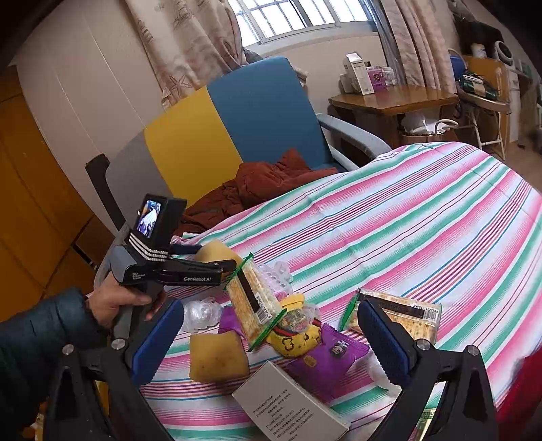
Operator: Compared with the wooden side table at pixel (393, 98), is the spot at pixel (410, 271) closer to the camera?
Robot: Yes.
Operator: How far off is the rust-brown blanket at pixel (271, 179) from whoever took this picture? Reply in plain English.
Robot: About 0.438 metres.
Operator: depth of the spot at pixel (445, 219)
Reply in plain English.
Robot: Around 0.227 metres.
